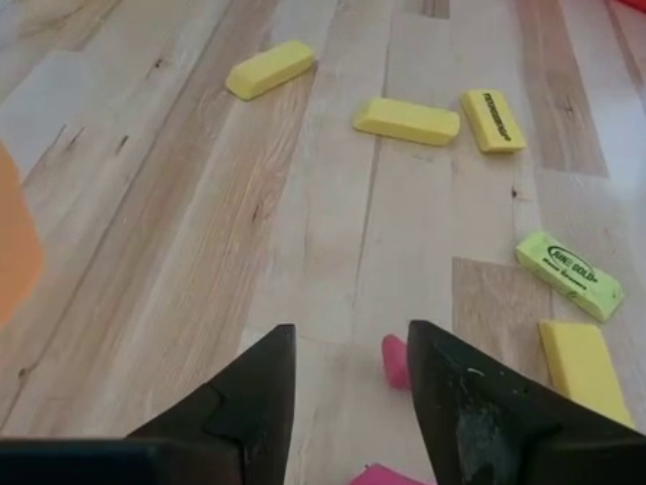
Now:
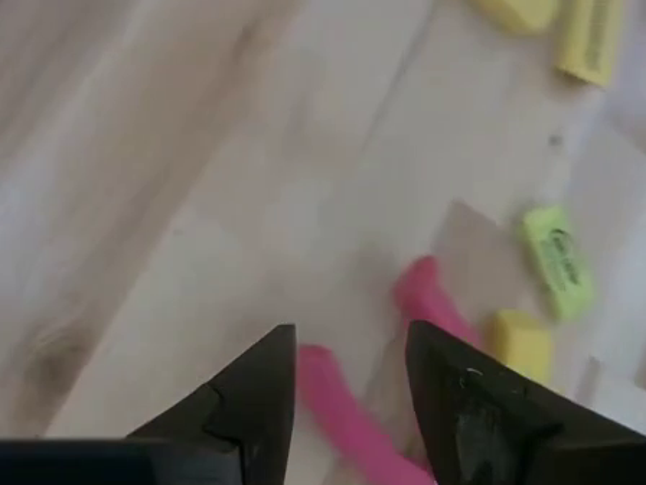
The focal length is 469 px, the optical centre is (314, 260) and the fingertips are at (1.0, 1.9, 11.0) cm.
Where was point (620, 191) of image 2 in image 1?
[591, 207]
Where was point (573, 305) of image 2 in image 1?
[604, 299]
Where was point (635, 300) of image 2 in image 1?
out of view
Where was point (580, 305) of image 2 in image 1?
[612, 297]
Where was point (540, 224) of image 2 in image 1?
[533, 247]
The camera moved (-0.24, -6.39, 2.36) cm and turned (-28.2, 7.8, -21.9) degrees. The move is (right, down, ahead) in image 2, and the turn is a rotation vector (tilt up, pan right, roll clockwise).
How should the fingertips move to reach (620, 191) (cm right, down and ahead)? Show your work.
Match in image 1: (591, 207)
Lens distortion: small
Corrected for the turn = (591, 207) rotated by (28.2, -7.8, 21.9) degrees = (585, 71)
Parallax in y = 71 - 191 = -120 px
Pixels from centre = 71 - 260 = -189 px
Depth = (focal length * move down - pixels from centre * move ahead) / parallax = (469 * (-6.39) - (-189) * 2.36) / (-120) = (-2996.91 - (-446.04)) / (-120) = -2550.87 / (-120) = 21.3 cm
Right of the camera: about 14.1 cm
Down from the camera: about -3.1 cm
From the fingertips = (right, down, depth) - fingertips = (14.1, -3.1, 21.3) - (1.0, 1.9, 11.0) = (13.1, -5.0, 10.3) cm
Between the fingers? no
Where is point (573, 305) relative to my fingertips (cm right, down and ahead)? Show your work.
Match in image 1: (604, 299)
Lens distortion: small
Corrected for the turn = (604, 299) rotated by (28.2, -7.8, 21.9) degrees = (539, 163)
Parallax in y = 163 - 305 = -142 px
Pixels from centre = 163 - 260 = -97 px
Depth = (focal length * move down - pixels from centre * move ahead) / parallax = (469 * (-6.39) - (-97) * 2.36) / (-142) = (-2996.91 - (-228.92)) / (-142) = -2767.99 / (-142) = 19.5 cm
Right of the camera = (x - centre x) * depth / focal length = (573 - 314) * 19.5 / 469 = 10.8 cm
Down from the camera = (y - centre y) * depth / focal length = (305 - 260) * 19.5 / 469 = 1.9 cm
From the fingertips = (right, down, depth) - fingertips = (10.8, 1.9, 19.5) - (1.0, 1.9, 11.0) = (9.8, 0.0, 8.5) cm
Between the fingers? no
